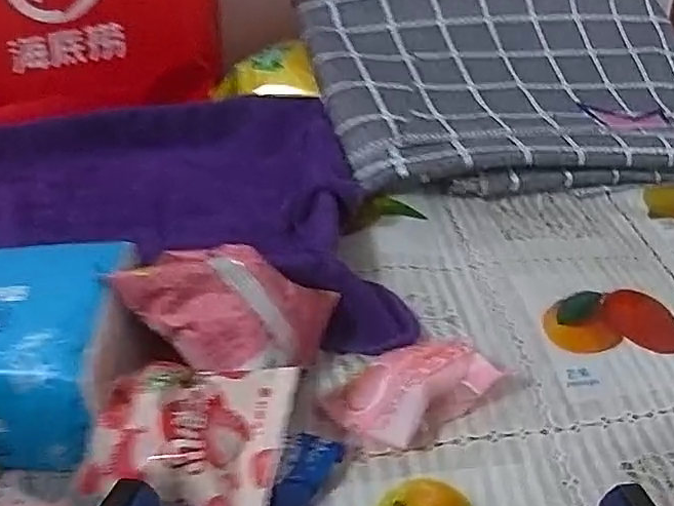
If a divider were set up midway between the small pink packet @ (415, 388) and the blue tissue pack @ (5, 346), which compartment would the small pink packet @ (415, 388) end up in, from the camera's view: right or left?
Right
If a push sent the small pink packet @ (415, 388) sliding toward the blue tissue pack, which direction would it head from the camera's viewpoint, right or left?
Left
